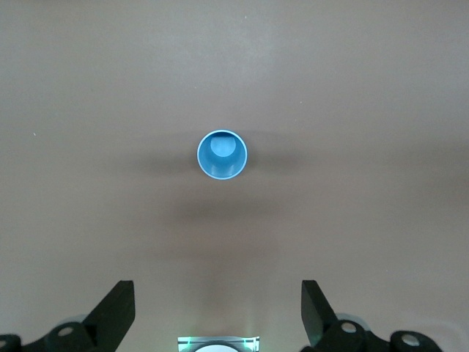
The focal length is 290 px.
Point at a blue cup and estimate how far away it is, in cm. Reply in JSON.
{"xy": [222, 150], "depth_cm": 54.4}
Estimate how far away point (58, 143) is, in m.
0.534
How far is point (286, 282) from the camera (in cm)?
65.1
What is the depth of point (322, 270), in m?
0.645
